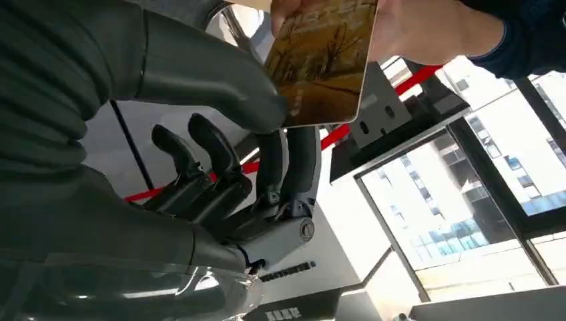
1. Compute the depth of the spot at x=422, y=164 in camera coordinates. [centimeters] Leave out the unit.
377.7
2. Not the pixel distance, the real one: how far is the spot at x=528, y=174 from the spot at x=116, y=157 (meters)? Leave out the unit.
3.895
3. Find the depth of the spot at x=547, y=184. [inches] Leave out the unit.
109.3
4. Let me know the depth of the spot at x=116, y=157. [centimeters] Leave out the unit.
245.8
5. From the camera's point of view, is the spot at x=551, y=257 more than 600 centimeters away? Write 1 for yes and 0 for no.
0
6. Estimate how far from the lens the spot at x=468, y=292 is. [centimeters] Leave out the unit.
380.5
